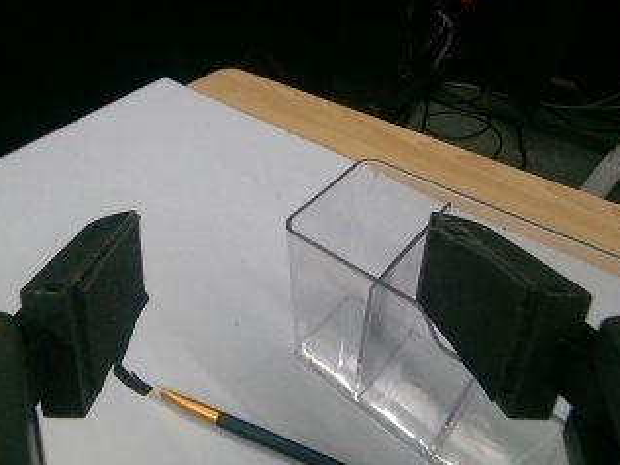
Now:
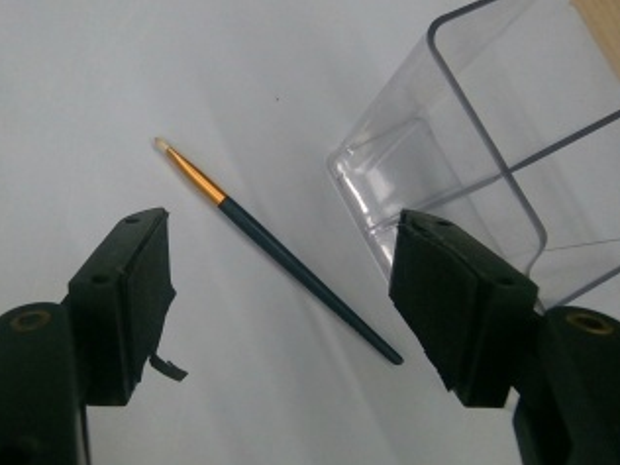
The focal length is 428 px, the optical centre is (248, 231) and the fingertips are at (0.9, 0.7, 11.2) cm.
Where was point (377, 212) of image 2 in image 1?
[356, 381]
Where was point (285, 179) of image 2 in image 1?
[265, 381]
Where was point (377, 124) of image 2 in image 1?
[315, 310]
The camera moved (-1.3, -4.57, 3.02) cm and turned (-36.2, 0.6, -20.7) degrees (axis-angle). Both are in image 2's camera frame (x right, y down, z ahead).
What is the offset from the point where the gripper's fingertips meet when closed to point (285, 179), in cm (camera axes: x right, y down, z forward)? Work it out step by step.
Same point in image 1: (265, 381)
Lens distortion: small
Without the rotation = (265, 381) rotated by (36.2, -0.6, 20.7) degrees = (256, 103)
Shift in y = 103 − 179 = -76 px
Pixels from centre = 103 − 231 = -128 px
Depth = (focal length × move down − pixels from centre × move ahead) / shift = (428 × (-4.57) − (-128) × 3.02) / (-76) = (-1955.96 − (-386.56)) / (-76) = -1569.4 / (-76) = 20.7 cm
Right of the camera = (x − centre x) × depth / focal length = (285 − 248) × 20.7 / 428 = 1.8 cm
Down from the camera = (y − centre y) × depth / focal length = (179 − 231) × 20.7 / 428 = -2.5 cm
From the fingertips = (right, down, depth) − fingertips = (1.8, -2.5, 20.7) − (0.9, 0.7, 11.2) = (0.9, -3.2, 9.5) cm
Is that point where the fingertips would close? no
